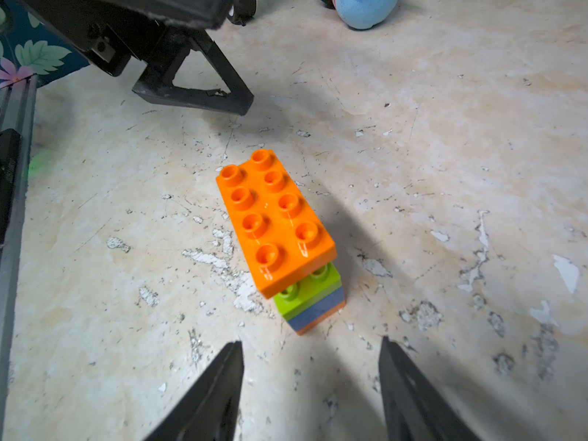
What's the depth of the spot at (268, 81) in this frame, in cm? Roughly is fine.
Roughly 30 centimeters.
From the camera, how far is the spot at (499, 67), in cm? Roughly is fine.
It's about 23 centimeters away.
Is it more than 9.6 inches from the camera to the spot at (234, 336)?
No.
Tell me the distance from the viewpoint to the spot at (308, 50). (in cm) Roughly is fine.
About 32 centimeters.
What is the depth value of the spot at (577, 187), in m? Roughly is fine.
That's 0.15 meters.
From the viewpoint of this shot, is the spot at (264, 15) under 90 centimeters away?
Yes.
